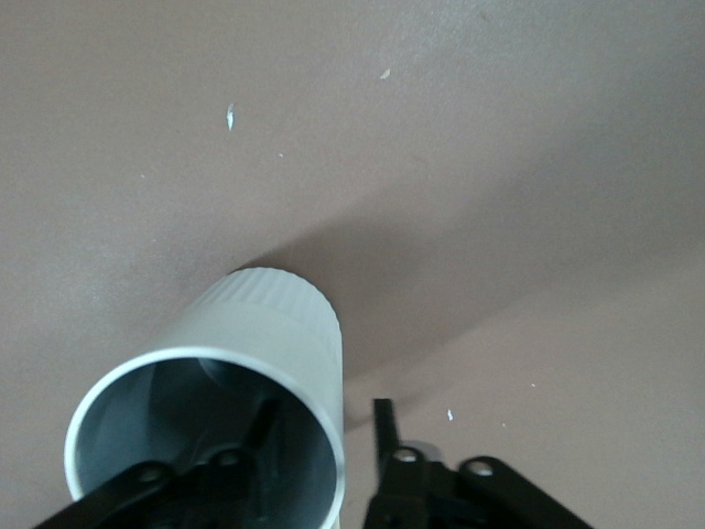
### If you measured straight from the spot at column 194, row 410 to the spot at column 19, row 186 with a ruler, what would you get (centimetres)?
roughly 12.8 centimetres

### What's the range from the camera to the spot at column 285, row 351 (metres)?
roughly 0.129 metres

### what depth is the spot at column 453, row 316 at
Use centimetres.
roughly 20.7 centimetres

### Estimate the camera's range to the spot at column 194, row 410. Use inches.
roughly 7.5 inches

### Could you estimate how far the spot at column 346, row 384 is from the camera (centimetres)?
roughly 21.6 centimetres

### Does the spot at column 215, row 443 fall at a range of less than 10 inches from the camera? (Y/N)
Y

